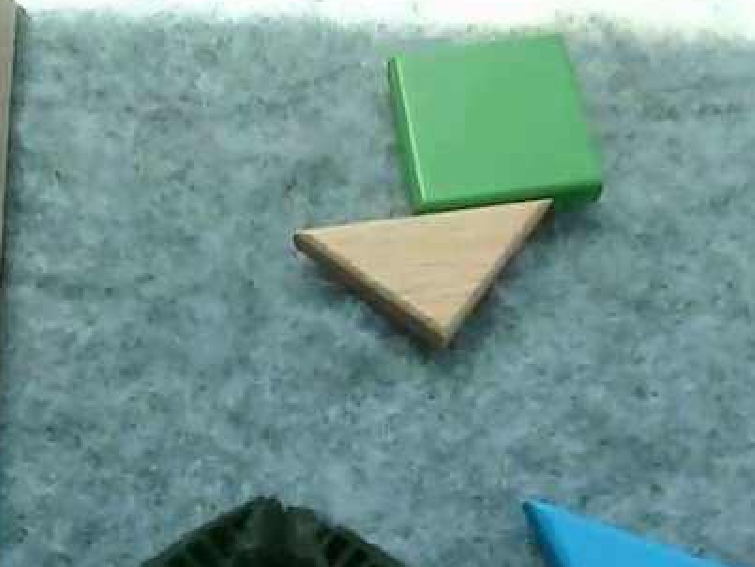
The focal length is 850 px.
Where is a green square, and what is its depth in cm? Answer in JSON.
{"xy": [492, 117], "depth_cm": 16.2}
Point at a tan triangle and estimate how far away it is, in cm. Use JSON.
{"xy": [424, 268], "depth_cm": 15.4}
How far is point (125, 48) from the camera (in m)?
0.18
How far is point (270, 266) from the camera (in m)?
0.17
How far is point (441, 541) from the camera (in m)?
0.15
